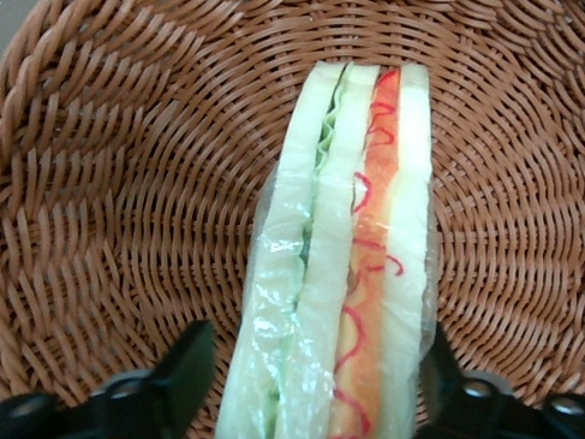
Prompt: Before grasping the sandwich near 351,254, does the gripper need to go left? Format: JSON
Response: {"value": false}

Prompt: Before grasping the reddish-brown wicker basket near 566,134, does the gripper need to go left? Format: JSON
Response: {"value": false}

Prompt: How far in front of the end effector tip, along its axis, is the reddish-brown wicker basket near 566,134, in centimetres? Format: JSON
Response: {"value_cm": 6.0}

Prompt: Relative to the claw's center line in the wrist camera, how far up or down is the reddish-brown wicker basket near 566,134, in centimetres? Format: JSON Use signs: + is down.
Response: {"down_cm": -6.8}

Prompt: The sandwich near 351,254: how far above or below the gripper axis, as the wrist camera sees it, in centimetres? Format: JSON Count down as positive.
Response: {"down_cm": -3.7}

Prompt: Estimate the camera's range to the sandwich near 351,254. (Unit: centimetres) Format: JSON
Response: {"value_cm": 13.6}

